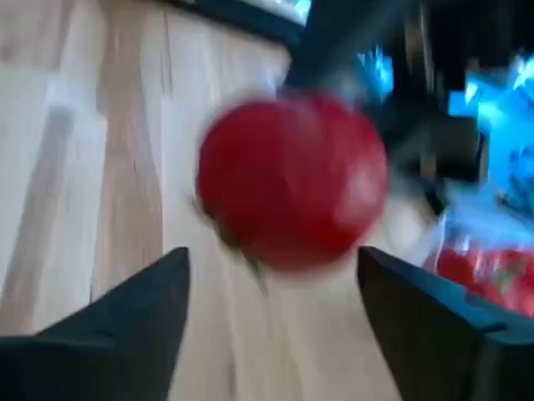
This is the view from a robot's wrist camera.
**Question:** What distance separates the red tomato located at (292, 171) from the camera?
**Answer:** 9.7 centimetres

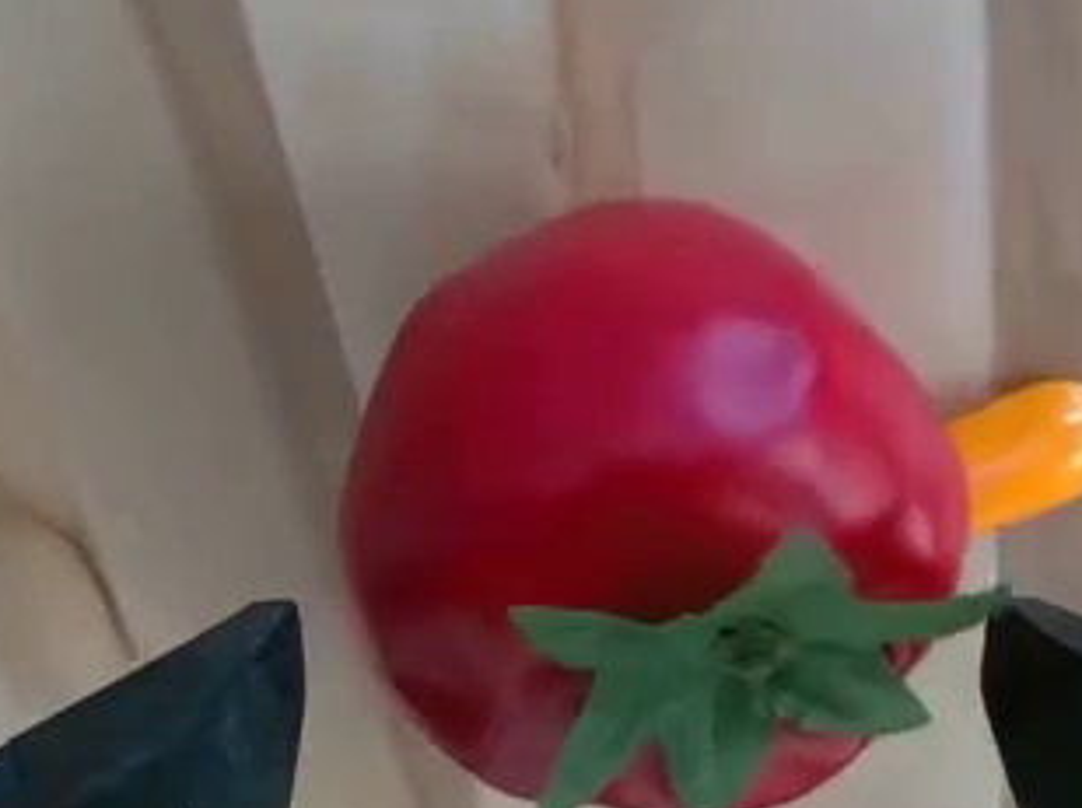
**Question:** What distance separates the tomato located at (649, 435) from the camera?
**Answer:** 10.1 centimetres

